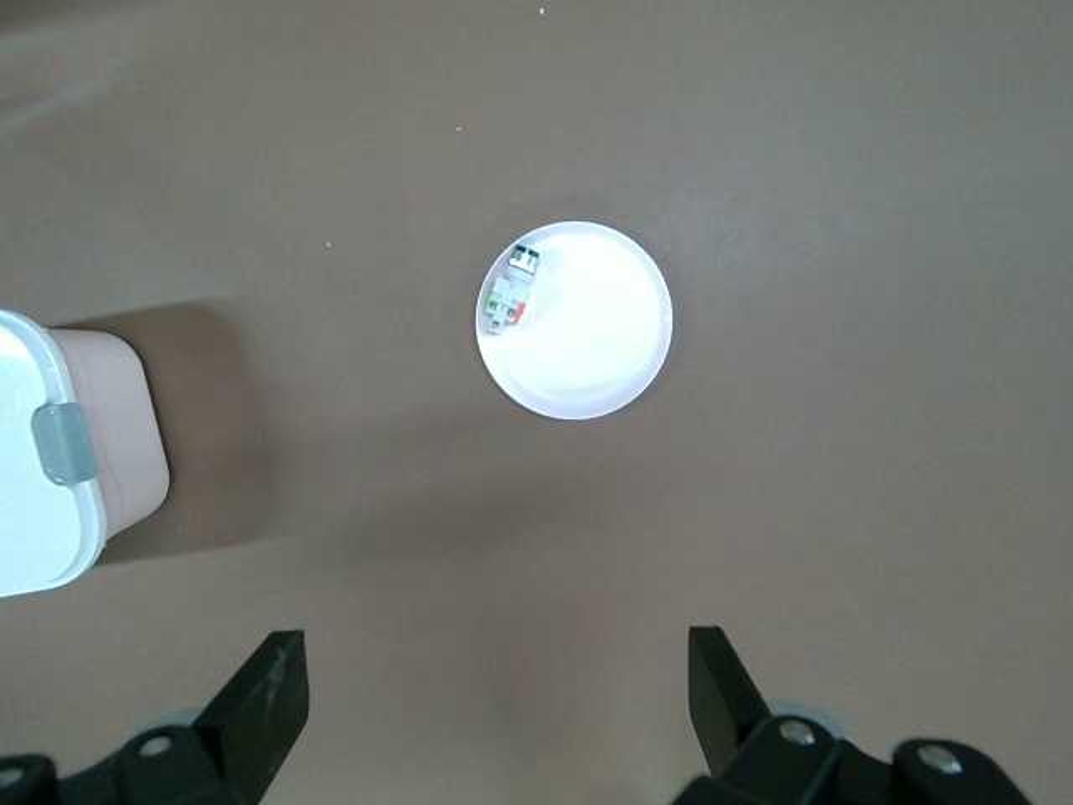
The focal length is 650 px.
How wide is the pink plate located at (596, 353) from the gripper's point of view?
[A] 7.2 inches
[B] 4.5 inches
A
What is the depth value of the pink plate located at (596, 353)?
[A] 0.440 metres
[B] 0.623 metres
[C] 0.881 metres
B
